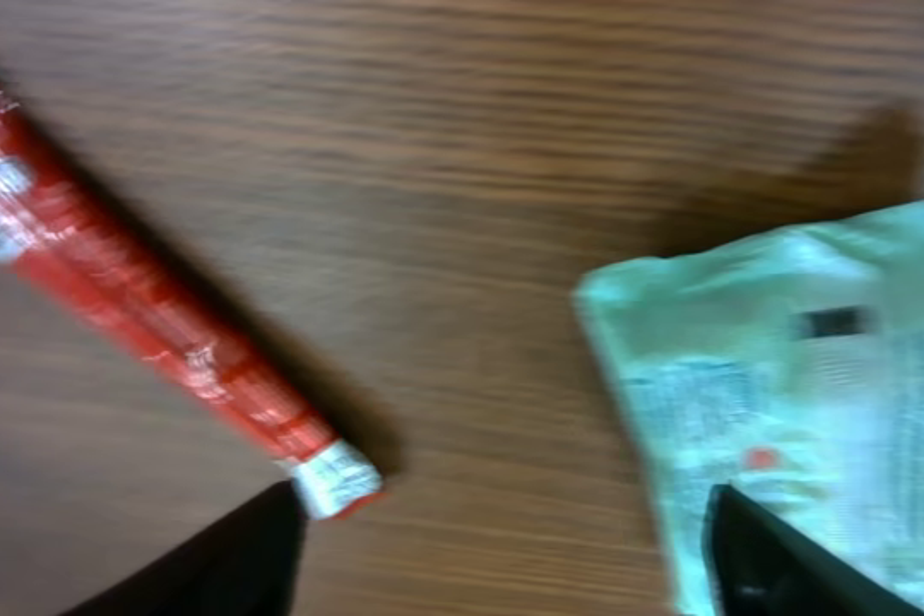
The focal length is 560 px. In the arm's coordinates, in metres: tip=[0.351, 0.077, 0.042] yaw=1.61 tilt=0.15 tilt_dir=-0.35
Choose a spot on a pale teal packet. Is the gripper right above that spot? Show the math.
Pale teal packet: pixel (823, 356)
Spot straight below the gripper: (517, 332)
Offset right in the image ≈ 0.064 m
Offset up in the image ≈ 0.013 m, ignoring height (the point only appears below the landing spot because of the viewpoint)
Image right, in the arm's axes = (cos(yaw), sin(yaw)) = (cos(1.61), sin(1.61)) = (-0.039, 0.999)
Image up, in the arm's axes = (-sin(yaw), cos(yaw)) = (-0.999, -0.039)
Move = offset right × image right + offset up × image up = 0.064 × (-0.039, 0.999) + 0.013 × (-0.999, -0.039) = (-0.015, 0.063) m
Goal = tip + move = (0.351, 0.077) + (-0.015, 0.063) = (0.336, 0.140) m
Distance to move = √((-0.015)² + 0.063²) = 0.065 m
Lined up (within 0.02 m)? 0.065 ≥ 0.02, so no
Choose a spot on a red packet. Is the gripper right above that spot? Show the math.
Red packet: pixel (40, 228)
Spot straight below the gripper: (517, 332)
Offset right in the image ≈ -0.107 m
Offset up in the image ≈ 0.029 m
Image right, in the arm's axes = (cos(yaw), sin(yaw)) = (cos(1.61), sin(1.61)) = (-0.039, 0.999)
Image up, in the arm's axes = (-sin(yaw), cos(yaw)) = (-0.999, -0.039)
Move = offset right × image right + offset up × image up = -0.107 × (-0.039, 0.999) + 0.029 × (-0.999, -0.039) = (-0.025, -0.108) m
Goal = tip + move = (0.351, 0.077) + (-0.025, -0.108) = (0.326, -0.031) m
Distance to move = √((-0.025)² + (-0.108)²) = 0.111 m
Lined up (within 0.02 m)? 0.111 ≥ 0.02, so no
